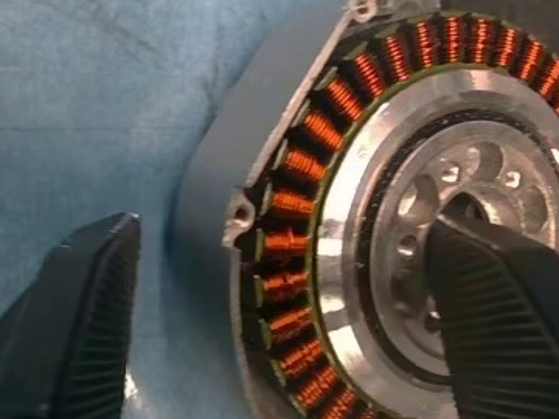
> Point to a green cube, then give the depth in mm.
No green cube in view
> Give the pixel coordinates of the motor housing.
(340, 179)
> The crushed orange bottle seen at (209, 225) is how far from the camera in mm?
No crushed orange bottle in view
